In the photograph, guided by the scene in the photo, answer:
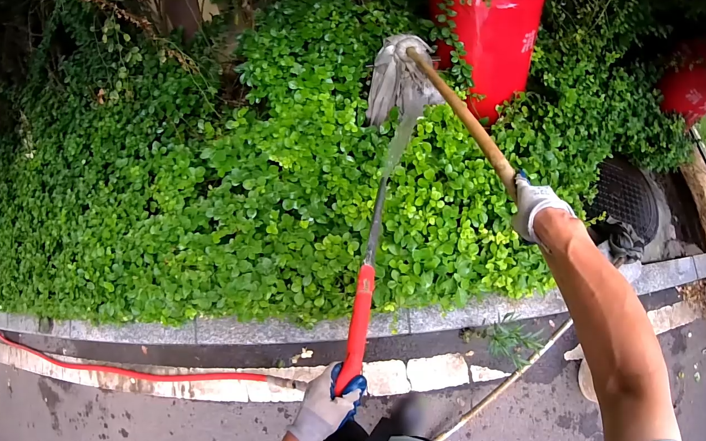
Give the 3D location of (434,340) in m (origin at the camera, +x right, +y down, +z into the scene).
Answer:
(0.316, 0.474, 1.262)

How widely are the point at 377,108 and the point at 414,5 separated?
62.2 centimetres

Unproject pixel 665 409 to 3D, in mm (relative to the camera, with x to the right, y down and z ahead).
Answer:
(271, 163, 169)

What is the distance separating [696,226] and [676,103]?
0.81m

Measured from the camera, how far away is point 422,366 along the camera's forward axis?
1.25m

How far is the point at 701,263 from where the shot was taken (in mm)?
1145

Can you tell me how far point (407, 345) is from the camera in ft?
4.16

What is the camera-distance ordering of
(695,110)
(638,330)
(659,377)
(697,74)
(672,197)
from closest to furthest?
(659,377), (638,330), (697,74), (695,110), (672,197)

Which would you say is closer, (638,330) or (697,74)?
(638,330)

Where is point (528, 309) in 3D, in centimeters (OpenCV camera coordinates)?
(69.8, 35.2, 120.5)

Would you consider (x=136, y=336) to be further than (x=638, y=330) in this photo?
Yes

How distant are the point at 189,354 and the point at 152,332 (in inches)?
7.67

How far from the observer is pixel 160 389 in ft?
4.17

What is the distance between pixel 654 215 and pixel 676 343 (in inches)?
28.04

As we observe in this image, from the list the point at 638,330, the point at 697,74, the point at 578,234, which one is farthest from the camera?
the point at 697,74

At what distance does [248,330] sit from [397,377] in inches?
24.29

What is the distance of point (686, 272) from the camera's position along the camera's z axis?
3.772 ft

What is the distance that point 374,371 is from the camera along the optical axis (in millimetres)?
1248

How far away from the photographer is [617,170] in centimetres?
145.7

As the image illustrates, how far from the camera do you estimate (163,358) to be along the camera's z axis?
4.297 feet

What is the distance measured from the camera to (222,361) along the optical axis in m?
1.32

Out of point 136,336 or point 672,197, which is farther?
point 672,197

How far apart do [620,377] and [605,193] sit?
1.57m
